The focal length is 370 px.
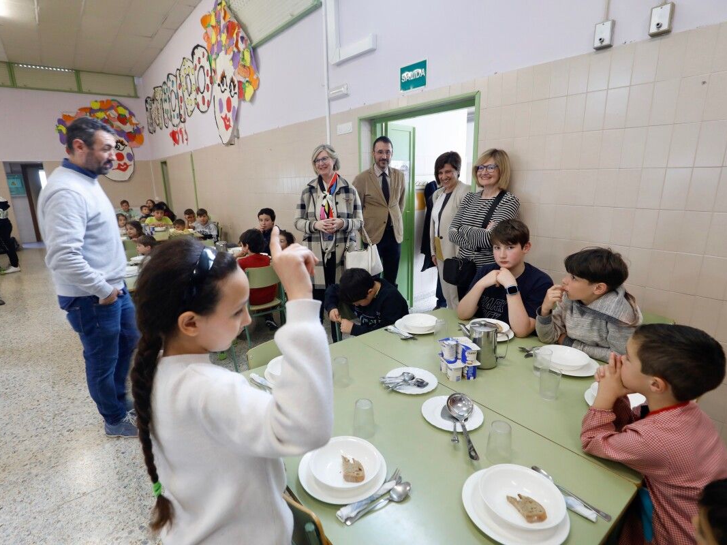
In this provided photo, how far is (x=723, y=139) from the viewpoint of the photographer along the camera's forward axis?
1.81 metres

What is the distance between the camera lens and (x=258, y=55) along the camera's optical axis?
477 centimetres

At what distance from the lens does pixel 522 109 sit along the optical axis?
2.46 m

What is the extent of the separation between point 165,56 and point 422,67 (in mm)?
7066

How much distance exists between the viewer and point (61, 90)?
27.5 ft

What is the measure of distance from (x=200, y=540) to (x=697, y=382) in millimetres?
1236

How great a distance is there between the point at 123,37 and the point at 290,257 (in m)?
8.64

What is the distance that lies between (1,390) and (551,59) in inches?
177

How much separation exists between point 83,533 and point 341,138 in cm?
354

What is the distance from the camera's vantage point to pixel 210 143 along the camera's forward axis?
21.2ft

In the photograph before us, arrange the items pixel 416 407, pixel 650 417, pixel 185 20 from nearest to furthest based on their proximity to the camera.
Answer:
pixel 650 417 < pixel 416 407 < pixel 185 20

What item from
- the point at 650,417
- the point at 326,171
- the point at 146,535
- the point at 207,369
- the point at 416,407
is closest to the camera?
the point at 207,369

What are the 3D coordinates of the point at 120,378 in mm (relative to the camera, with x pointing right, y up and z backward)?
(-1520, -662, -2286)

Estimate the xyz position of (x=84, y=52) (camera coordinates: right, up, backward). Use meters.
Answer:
(-5.70, 4.48, -7.42)

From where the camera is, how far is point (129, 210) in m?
8.27

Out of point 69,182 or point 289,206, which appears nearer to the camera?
point 69,182

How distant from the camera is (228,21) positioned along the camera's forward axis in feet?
16.5

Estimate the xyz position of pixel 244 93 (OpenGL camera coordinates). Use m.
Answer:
(-1.69, 2.52, -5.20)

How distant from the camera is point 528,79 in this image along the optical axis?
94.0 inches

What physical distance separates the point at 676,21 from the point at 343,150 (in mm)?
2668

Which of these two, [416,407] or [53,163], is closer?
[416,407]

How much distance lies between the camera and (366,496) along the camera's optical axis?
90 cm

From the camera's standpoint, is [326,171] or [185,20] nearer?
[326,171]
